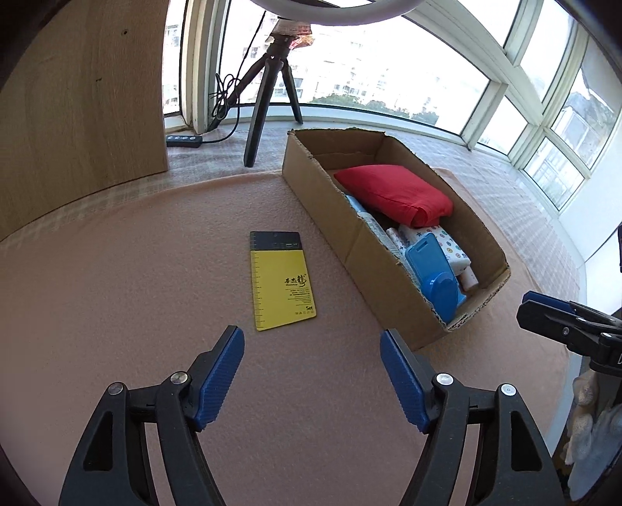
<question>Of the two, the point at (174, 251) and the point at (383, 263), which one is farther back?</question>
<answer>The point at (174, 251)</answer>
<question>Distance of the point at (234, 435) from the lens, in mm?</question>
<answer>141 millimeters</answer>
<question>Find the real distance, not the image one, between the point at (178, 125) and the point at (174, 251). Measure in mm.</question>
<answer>302 millimeters</answer>
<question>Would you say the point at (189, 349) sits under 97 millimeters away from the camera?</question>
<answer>No</answer>
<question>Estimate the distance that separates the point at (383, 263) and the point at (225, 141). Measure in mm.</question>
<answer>339 millimeters</answer>
